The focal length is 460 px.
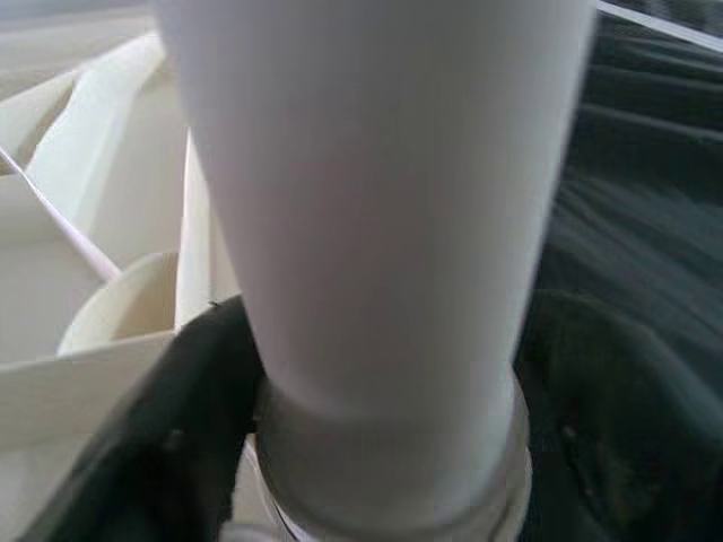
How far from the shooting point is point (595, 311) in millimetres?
71

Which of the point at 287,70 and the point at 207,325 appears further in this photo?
the point at 207,325

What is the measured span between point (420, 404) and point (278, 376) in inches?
0.81

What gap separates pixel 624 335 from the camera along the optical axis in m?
0.066

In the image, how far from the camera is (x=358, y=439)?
2.46 inches

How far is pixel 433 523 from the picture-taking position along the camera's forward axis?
6.7 centimetres

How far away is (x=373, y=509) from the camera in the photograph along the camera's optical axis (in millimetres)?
66

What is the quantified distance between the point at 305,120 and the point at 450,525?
2.41 inches

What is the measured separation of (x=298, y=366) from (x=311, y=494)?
2.4cm

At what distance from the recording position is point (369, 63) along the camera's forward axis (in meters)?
0.042

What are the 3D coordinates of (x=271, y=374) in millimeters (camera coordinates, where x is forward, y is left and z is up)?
(67, 14, -16)

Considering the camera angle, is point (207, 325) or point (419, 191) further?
point (207, 325)

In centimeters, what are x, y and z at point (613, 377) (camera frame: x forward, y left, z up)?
(6.6, -3.7, -1.7)

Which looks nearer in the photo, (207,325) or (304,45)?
(304,45)

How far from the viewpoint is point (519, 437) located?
0.072m

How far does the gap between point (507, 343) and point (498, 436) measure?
0.048 ft

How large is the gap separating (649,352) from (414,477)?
0.123 ft

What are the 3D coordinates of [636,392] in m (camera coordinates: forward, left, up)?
(0.063, -0.038, -0.018)

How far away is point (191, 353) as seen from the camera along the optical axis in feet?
0.217

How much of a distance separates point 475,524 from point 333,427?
28mm

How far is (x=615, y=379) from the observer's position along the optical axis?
0.217 feet
